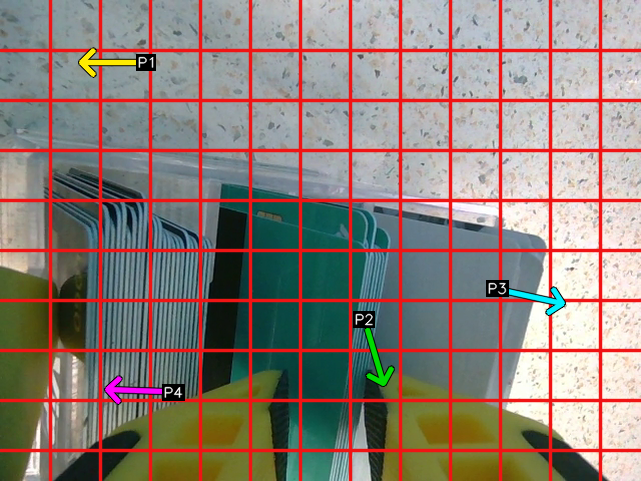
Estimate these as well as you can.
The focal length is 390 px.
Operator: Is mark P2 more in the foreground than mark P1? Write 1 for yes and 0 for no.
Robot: 1
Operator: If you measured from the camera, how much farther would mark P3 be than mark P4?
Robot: ~13.5 cm
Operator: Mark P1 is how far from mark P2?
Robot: ~11.6 cm
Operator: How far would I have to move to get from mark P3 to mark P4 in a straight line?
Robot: ~21.7 cm
